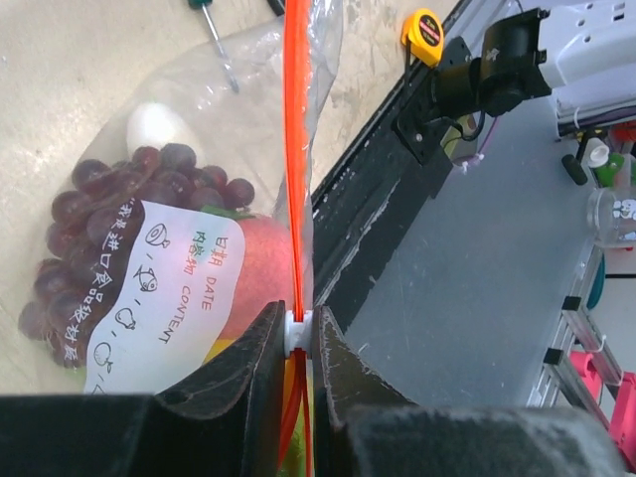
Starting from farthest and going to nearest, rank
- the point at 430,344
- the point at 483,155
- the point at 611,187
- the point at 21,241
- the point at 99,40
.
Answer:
1. the point at 611,187
2. the point at 483,155
3. the point at 430,344
4. the point at 99,40
5. the point at 21,241

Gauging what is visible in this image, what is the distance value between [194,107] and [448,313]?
398mm

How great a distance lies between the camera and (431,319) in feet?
1.770

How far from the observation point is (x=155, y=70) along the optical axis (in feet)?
1.135

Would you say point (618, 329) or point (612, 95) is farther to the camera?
point (618, 329)

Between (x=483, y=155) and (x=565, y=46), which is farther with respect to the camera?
(x=483, y=155)

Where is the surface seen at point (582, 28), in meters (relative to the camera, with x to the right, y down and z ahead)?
(0.247, -0.196, 0.394)

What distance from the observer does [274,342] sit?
108 mm

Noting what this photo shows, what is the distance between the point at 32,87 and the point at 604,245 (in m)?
0.937

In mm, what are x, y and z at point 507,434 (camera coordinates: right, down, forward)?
(14, 14, 31)

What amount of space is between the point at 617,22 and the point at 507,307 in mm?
407

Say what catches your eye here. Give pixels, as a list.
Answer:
- orange-red zipper (295, 149)
- peach (258, 263)
- grapes (92, 249)

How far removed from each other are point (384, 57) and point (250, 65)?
0.185 m

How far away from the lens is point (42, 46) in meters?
0.299

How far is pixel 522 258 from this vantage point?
68.3 cm

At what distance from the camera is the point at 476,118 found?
1.931 ft

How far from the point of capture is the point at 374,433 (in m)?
0.032

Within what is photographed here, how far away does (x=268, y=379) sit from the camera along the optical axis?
94 mm
